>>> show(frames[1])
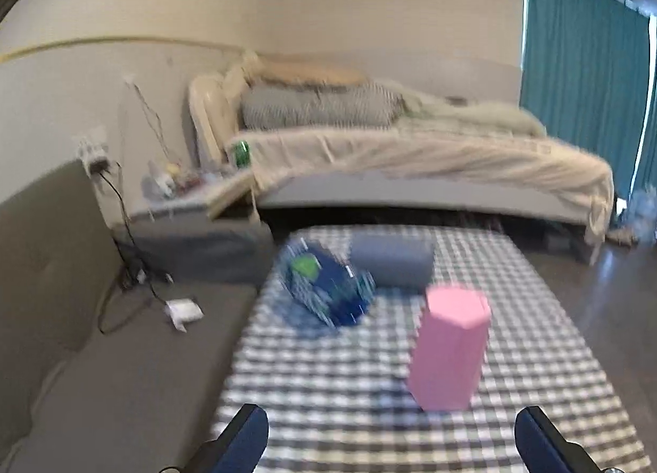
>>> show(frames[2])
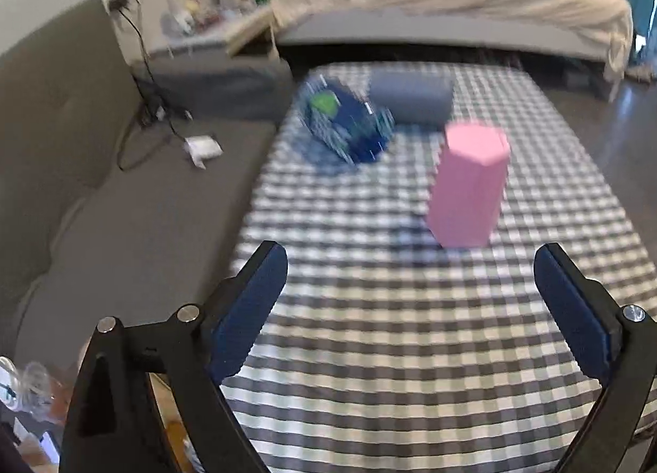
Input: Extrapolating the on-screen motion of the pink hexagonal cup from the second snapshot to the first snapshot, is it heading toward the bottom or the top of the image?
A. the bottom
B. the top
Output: A
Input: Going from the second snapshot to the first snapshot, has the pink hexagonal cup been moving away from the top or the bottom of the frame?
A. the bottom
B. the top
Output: B
